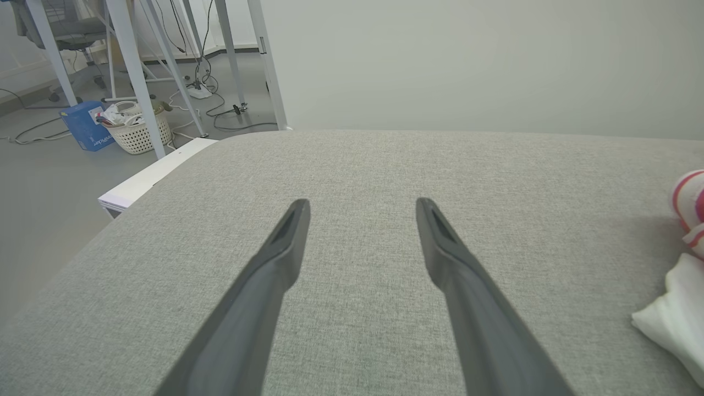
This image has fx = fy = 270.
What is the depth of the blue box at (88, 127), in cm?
118.6
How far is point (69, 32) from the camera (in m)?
1.635
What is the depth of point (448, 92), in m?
0.568
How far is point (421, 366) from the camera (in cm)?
14.9
